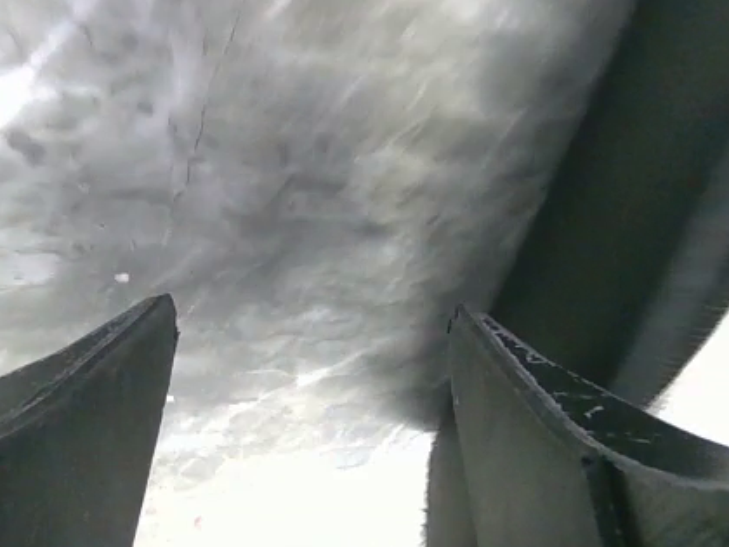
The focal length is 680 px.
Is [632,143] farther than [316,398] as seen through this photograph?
No

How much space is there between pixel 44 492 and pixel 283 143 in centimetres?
9.4

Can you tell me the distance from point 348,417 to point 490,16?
13.3 centimetres

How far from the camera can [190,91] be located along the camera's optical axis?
0.139m

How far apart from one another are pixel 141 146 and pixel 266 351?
74mm

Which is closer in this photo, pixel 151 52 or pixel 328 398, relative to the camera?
pixel 151 52

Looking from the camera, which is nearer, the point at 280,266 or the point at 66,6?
the point at 66,6

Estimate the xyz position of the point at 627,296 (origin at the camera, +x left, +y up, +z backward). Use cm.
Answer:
(-6.3, -0.5, -16.6)

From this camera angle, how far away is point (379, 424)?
0.775 ft

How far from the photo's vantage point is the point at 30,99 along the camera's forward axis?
126mm

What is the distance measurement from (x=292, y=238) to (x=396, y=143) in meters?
0.036

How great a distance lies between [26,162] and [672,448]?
4.86 inches

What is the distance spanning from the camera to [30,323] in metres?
0.155

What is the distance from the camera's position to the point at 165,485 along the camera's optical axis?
20.8cm

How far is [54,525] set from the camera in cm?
8.9

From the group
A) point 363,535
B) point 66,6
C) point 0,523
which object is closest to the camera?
point 0,523

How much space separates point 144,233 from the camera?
6.06 inches

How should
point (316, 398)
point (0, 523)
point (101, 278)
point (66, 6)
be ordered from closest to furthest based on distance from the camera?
point (0, 523)
point (66, 6)
point (101, 278)
point (316, 398)

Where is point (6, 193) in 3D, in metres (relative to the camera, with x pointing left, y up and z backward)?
(0.073, 0.016, -0.134)

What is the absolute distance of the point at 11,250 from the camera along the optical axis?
0.142 metres

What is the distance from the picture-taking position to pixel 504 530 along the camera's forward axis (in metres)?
0.104

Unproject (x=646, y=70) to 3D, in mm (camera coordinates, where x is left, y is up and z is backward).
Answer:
(-70, 51, -168)
